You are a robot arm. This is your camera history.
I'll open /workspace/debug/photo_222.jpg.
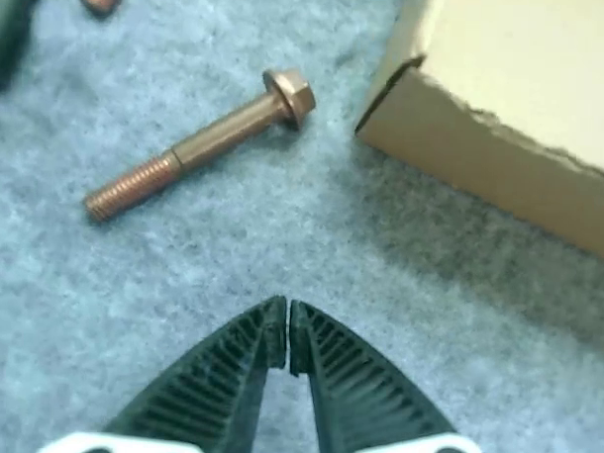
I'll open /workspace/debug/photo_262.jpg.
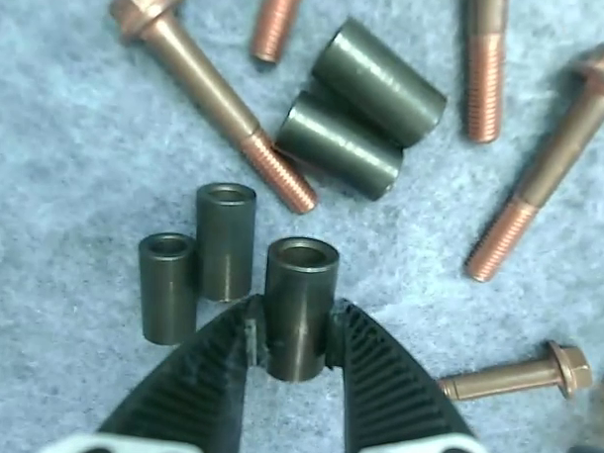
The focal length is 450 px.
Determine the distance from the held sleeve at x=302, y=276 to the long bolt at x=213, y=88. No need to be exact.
2 inches
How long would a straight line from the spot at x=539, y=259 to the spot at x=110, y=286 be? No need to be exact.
6 inches
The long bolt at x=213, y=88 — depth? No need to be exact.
5 inches
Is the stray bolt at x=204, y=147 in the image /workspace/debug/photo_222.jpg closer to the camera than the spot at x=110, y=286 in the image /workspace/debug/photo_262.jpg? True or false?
true
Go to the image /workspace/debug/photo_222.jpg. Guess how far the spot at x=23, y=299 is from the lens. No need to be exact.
5 inches
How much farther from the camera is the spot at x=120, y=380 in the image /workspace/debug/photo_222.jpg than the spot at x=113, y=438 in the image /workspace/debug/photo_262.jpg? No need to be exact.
2 inches
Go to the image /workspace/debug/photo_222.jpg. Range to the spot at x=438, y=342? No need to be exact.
6 inches
